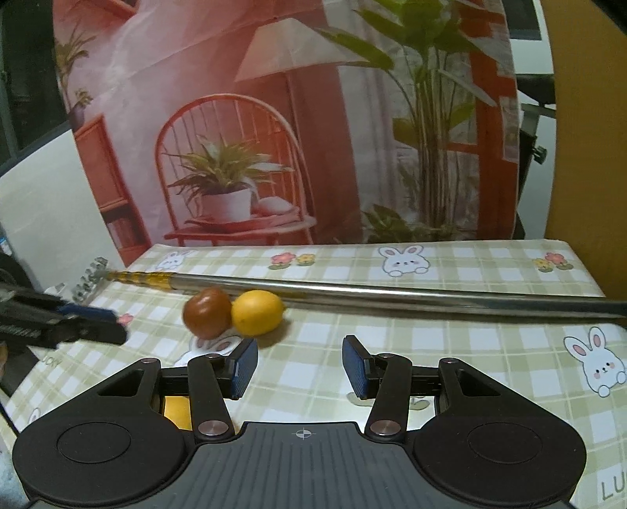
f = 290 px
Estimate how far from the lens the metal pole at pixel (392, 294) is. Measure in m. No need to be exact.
0.34 meters.
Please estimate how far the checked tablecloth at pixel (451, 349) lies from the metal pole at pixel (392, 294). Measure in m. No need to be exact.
0.10 meters.
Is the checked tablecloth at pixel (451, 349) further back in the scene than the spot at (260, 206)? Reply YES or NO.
NO.
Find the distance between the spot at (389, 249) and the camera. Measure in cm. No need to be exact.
48 centimeters.
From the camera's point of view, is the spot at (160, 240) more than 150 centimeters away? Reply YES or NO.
NO.
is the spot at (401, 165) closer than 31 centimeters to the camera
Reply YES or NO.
NO.
